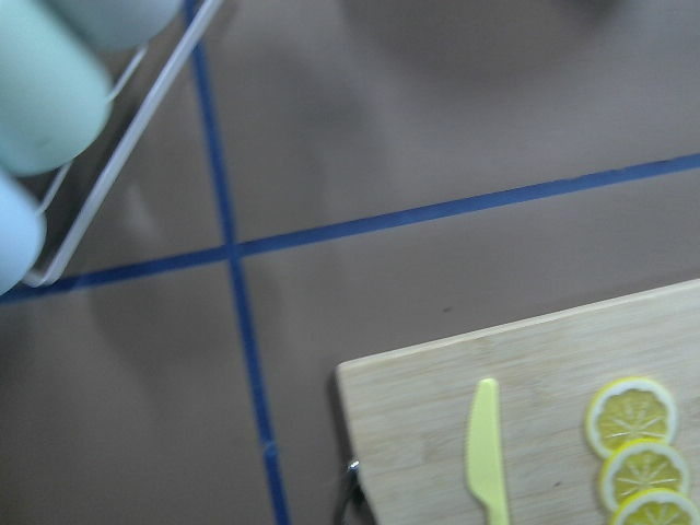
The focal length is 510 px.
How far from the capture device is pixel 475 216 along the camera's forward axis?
0.344m

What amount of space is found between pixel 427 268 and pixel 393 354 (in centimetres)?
6.2

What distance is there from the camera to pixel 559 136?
345 millimetres

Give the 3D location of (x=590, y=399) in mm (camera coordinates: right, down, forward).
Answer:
(155, 87, 330)

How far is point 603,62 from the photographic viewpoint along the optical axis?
1.131 feet

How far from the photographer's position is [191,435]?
1.121 feet

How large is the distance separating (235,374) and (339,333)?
0.075 meters

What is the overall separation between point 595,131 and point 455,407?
8.20 inches

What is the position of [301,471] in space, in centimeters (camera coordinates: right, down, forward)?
(-3.3, 13.9, 34.2)

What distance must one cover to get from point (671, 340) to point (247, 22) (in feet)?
1.149

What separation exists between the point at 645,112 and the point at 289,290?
27.1 cm

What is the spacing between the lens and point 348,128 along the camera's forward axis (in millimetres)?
343

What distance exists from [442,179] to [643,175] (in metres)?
0.138

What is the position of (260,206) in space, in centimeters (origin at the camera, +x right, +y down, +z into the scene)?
(-6.0, -4.0, 34.3)

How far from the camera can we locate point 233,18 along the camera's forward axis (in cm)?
34.2

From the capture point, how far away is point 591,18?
13.56 inches

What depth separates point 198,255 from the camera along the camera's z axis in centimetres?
34.2

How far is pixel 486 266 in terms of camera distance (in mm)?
344
